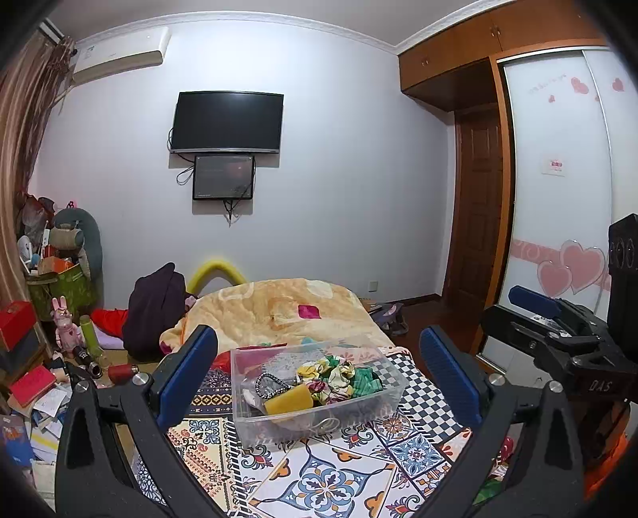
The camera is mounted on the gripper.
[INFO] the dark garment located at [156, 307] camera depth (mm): 765
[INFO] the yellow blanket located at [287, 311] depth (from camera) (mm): 891
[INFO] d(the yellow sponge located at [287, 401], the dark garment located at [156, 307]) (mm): 755
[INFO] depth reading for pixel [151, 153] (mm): 1234
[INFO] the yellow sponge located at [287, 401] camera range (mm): 277
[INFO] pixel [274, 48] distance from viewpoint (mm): 1325
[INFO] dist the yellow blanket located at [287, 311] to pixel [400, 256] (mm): 1526
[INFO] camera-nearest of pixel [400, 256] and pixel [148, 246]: pixel [148, 246]
